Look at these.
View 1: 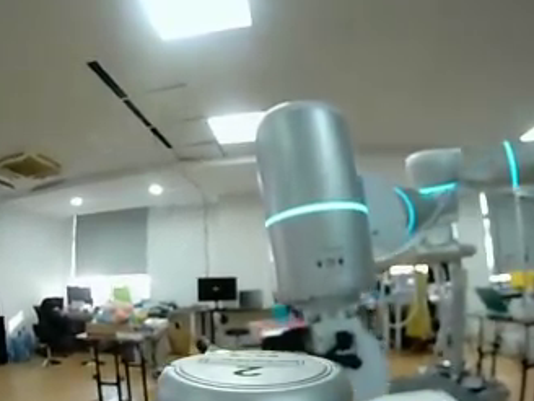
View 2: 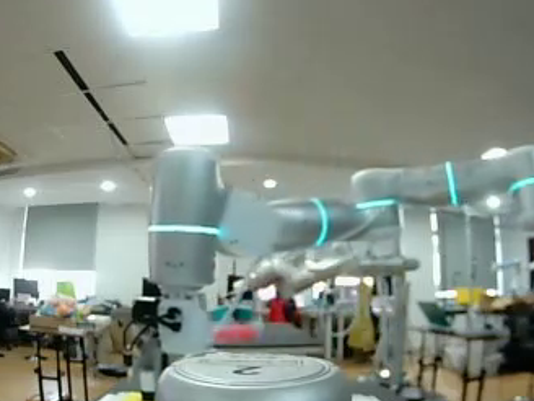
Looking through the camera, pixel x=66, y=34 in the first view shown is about 1.79 m away.
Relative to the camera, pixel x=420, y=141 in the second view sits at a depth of 3.64 m.
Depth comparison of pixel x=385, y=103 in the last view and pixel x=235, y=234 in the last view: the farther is pixel x=385, y=103 in the last view.
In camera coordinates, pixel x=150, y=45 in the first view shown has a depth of 2.13 m.
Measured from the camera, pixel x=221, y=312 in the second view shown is 1.93 m away.
